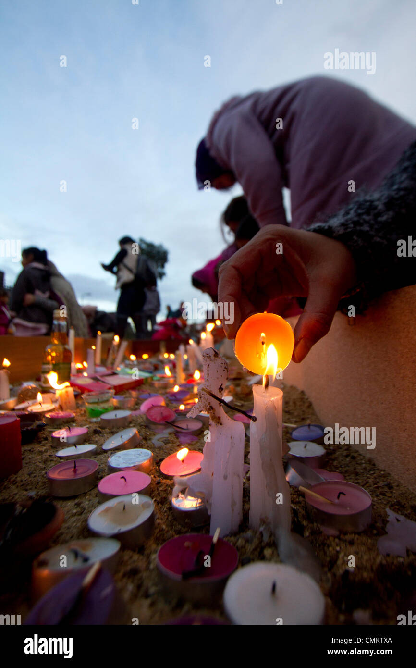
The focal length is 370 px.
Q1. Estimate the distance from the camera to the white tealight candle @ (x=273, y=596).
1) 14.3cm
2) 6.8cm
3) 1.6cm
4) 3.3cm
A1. 1

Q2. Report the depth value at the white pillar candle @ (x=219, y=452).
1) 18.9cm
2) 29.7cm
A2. 1

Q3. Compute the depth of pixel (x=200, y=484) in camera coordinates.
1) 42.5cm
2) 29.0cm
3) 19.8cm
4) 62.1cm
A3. 3

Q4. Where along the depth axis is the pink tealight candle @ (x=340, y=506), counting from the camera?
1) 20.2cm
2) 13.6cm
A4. 1

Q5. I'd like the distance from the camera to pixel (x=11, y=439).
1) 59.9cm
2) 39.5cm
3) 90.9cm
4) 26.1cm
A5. 4

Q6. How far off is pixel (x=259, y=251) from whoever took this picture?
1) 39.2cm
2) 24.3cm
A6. 2

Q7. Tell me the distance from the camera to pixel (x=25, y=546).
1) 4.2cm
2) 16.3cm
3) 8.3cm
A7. 2

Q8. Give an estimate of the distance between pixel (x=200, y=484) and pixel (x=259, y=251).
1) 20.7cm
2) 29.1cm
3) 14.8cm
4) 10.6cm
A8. 3

